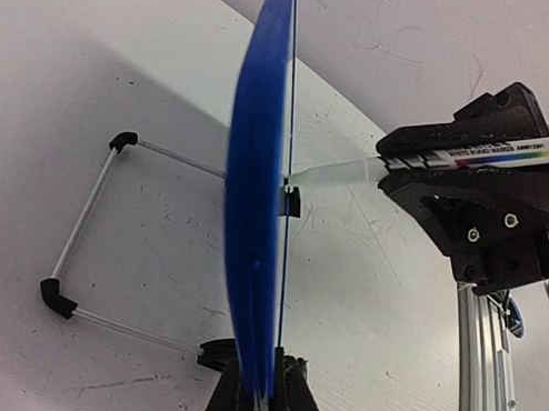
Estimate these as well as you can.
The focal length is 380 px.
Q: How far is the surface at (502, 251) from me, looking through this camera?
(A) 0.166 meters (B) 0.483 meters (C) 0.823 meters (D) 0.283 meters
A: A
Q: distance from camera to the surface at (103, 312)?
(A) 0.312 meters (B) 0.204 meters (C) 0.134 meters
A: B
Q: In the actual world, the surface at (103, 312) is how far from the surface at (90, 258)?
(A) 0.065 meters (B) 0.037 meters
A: B
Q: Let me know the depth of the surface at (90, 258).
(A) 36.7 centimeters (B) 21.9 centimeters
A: B
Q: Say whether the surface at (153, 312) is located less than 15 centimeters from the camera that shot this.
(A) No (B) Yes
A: A
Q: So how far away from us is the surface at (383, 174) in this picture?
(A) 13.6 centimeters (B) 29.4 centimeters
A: A
